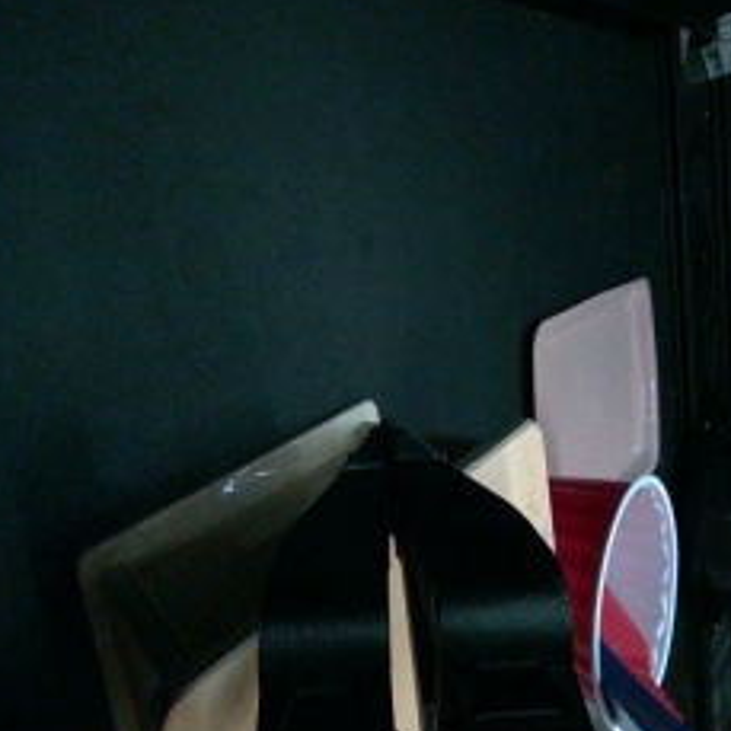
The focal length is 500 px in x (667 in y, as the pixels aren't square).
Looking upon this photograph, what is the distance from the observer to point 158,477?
0.16 meters

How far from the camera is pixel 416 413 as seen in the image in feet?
0.74

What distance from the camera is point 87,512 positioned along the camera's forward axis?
14.6 cm

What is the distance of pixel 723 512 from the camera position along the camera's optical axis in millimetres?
411

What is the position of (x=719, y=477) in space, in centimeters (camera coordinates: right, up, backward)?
(30.4, -7.2, -41.5)

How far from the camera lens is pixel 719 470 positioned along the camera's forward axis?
416 millimetres

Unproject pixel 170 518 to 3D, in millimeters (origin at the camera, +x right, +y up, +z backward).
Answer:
(-61, -36, -156)

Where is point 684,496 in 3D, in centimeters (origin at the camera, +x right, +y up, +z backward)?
(27.9, -8.6, -42.4)

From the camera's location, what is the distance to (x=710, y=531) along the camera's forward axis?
1.376 ft

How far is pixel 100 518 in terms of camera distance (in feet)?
0.49

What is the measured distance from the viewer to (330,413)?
0.20 m

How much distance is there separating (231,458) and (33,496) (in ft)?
0.19

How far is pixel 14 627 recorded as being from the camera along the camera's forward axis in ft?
0.45
